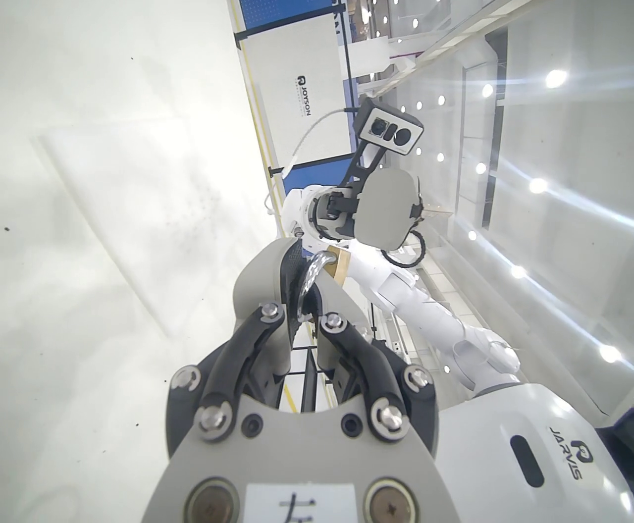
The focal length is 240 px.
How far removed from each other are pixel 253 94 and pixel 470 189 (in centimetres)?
629.9

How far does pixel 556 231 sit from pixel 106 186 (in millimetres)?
6948

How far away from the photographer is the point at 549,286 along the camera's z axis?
4.867 m

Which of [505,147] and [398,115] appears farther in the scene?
[505,147]

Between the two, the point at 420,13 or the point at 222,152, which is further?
the point at 420,13

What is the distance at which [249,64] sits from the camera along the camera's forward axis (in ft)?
8.549

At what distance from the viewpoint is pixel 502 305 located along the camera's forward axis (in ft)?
19.963

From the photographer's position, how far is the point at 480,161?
595.6cm

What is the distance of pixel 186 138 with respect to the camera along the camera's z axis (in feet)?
0.999

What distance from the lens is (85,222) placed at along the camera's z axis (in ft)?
0.557

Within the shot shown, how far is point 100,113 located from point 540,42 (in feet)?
25.216

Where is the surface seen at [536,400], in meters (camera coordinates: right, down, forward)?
(0.389, 0.235, 0.372)

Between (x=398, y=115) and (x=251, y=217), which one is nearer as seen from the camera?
(x=398, y=115)

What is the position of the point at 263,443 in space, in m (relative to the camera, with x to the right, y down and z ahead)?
(-0.011, 0.045, 0.057)

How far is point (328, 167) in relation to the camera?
123.53 inches

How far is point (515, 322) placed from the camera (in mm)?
5776

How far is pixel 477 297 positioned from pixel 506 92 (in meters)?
5.187
